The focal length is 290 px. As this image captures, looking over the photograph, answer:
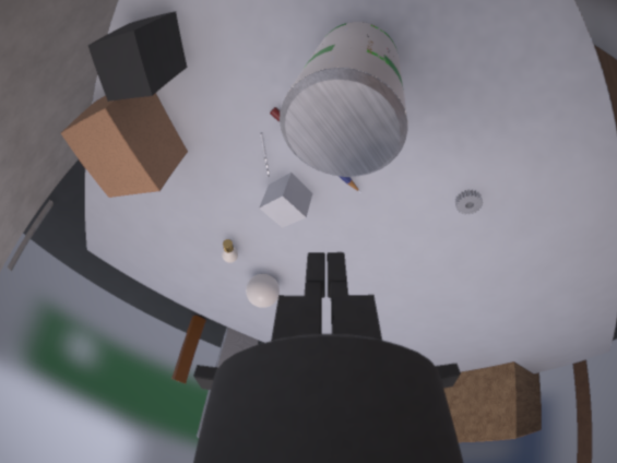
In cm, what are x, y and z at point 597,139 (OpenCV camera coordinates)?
(30.3, -9.7, 18.8)

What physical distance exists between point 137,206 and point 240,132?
0.952ft

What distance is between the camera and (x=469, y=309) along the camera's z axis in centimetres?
52.5

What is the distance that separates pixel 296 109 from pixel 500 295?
0.526 m

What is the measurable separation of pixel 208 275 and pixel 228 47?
1.633ft

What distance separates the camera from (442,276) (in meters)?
0.444

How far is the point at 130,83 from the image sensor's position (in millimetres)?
198

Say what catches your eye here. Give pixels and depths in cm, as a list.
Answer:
- block (286,200): 31.2 cm
- bulb (229,251): 46.7 cm
- gear (469,202): 30.8 cm
- box (127,144): 24.3 cm
- ball (262,291): 50.6 cm
- can (347,104): 12.5 cm

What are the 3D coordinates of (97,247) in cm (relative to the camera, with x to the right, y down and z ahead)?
(-58.8, 4.7, 67.1)

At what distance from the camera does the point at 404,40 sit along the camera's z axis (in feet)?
0.622

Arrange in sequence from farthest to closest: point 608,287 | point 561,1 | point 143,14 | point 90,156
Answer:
1. point 608,287
2. point 90,156
3. point 143,14
4. point 561,1

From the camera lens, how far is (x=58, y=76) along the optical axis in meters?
0.403

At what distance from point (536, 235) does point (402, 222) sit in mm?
202

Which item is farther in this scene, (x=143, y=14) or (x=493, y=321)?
(x=493, y=321)

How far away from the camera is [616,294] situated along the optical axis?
388 mm

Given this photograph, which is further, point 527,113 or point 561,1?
point 527,113

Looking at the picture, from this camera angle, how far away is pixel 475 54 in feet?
0.589

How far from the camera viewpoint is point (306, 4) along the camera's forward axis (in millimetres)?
182
